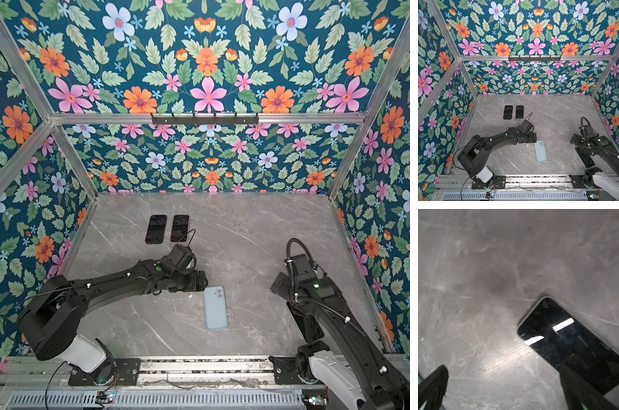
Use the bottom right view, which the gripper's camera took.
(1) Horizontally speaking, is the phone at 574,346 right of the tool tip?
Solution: yes
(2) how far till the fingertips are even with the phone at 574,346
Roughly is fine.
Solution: 5 cm
